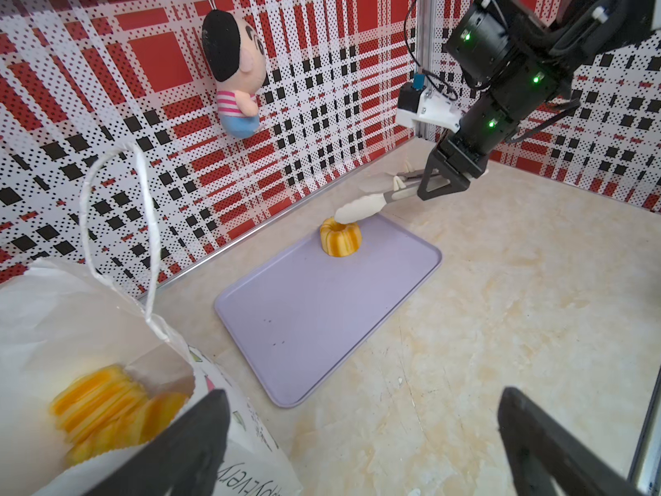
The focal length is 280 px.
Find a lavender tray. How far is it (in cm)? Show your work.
Position in the image: (306, 307)
Edge pixels: (248, 361), (391, 221)
Span in the image = √((391 - 248)² + (361 - 221)²) = 200 px
True span ≈ 38.1 cm
Depth = focal length · true span / span in the image = 280 · 38.1 / 200 = 53.3 cm
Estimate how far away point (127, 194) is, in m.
0.510
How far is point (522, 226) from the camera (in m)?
0.584
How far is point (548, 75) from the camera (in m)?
0.282
